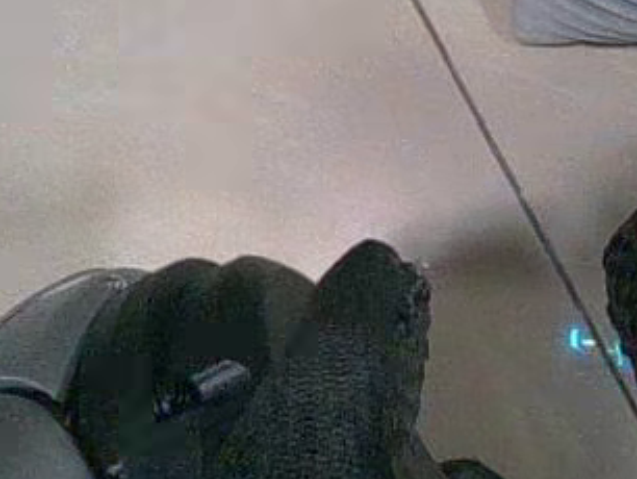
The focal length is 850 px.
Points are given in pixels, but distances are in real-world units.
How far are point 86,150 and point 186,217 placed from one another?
6.4 cm

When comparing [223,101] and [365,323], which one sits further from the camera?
[223,101]

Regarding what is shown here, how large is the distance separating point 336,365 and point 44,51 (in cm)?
43.6

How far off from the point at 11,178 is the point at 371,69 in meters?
0.198

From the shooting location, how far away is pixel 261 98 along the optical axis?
44.4cm

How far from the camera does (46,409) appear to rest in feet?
0.557

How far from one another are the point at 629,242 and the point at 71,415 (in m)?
0.118

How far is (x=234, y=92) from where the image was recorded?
44.7 centimetres

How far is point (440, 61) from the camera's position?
416mm

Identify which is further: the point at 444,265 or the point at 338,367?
the point at 444,265

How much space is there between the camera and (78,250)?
467mm

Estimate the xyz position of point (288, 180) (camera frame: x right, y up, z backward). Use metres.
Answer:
(-0.014, 0.030, -0.443)

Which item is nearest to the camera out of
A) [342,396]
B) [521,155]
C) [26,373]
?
[342,396]

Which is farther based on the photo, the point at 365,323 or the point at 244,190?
the point at 244,190

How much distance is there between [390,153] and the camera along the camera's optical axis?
1.403 feet

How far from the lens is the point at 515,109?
0.405 meters

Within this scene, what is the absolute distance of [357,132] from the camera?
1.417ft

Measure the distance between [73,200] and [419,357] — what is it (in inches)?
15.80

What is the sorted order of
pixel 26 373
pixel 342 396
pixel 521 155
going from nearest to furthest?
1. pixel 342 396
2. pixel 26 373
3. pixel 521 155

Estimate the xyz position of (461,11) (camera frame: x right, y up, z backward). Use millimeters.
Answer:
(70, 112, -410)

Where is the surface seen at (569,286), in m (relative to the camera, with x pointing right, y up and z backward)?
(0.124, -0.023, -0.409)

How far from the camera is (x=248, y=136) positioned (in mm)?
447
